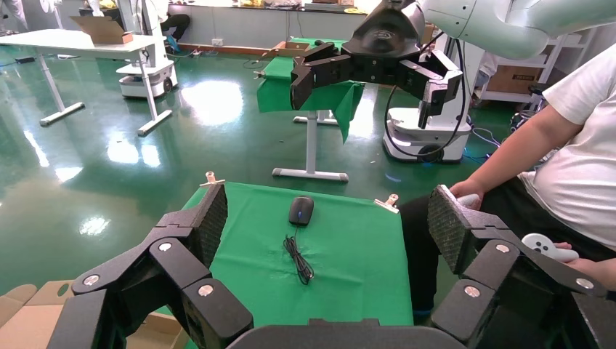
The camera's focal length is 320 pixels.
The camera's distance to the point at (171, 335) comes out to 22 in.
